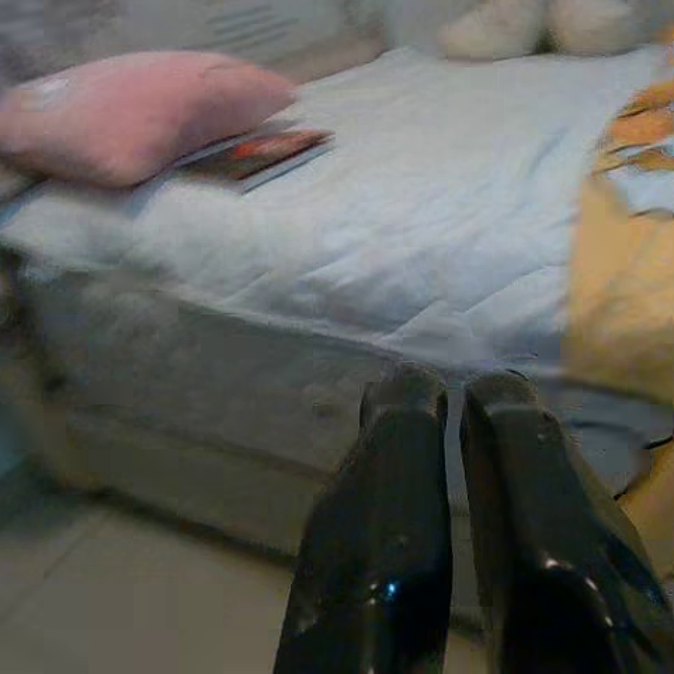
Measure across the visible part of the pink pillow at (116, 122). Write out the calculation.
Physical span ~ 41.9 cm
Opposite edges: (3, 152), (283, 78)
Apparent span = sqrt((283 - 3)**2 + (152 - 78)**2) = 290 px
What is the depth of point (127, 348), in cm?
77.2
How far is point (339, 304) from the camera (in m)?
0.577
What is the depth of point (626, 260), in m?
0.485
